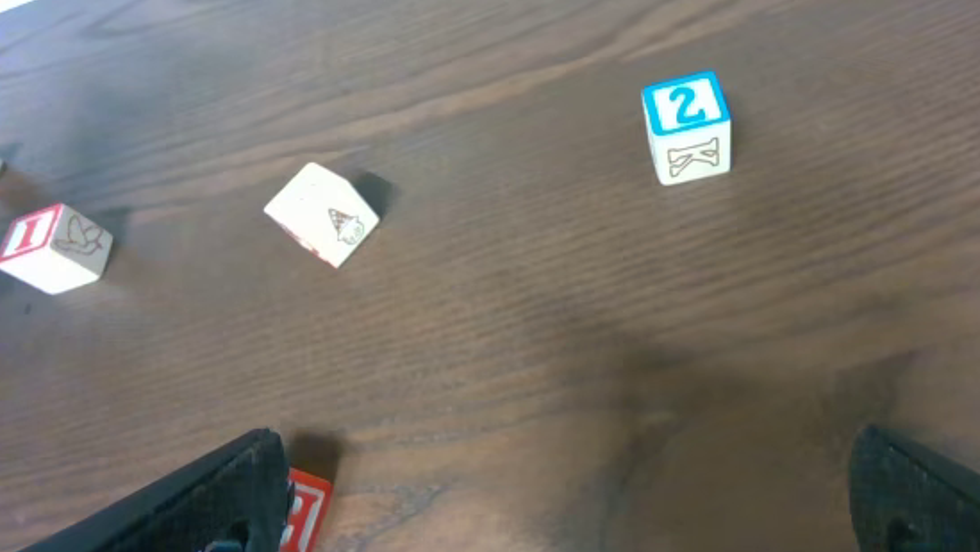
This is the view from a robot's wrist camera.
Question for the scene: gripper goes 3 in ahead in its facing direction — is the cube at <686, 111> still beyond it? yep
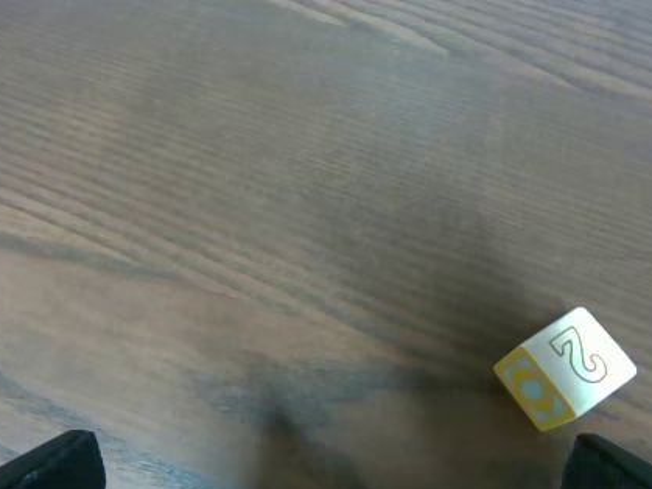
Question for the scene: gripper goes 1 in ahead in its facing direction — is the cube at <568, 366> still beyond it? yep
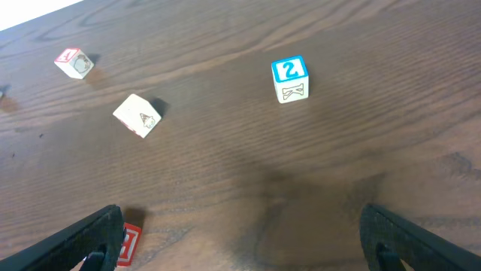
Question for the scene: gripper goes 9 in ahead in its facing direction — is the cube at <289, 71> still beyond it? nope
